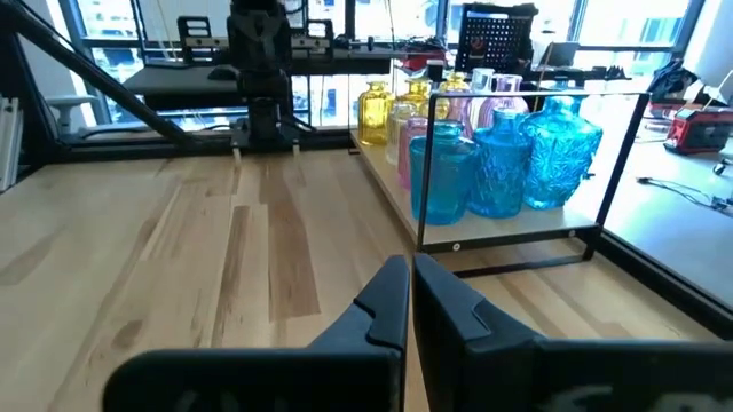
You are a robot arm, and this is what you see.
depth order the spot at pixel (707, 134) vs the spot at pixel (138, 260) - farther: the spot at pixel (707, 134)
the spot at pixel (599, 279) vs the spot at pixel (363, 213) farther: the spot at pixel (363, 213)
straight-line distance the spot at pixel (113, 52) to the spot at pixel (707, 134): 563.0 cm
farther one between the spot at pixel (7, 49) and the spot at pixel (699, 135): the spot at pixel (699, 135)
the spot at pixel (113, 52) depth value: 333.8 cm
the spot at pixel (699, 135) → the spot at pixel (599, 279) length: 437.2 cm
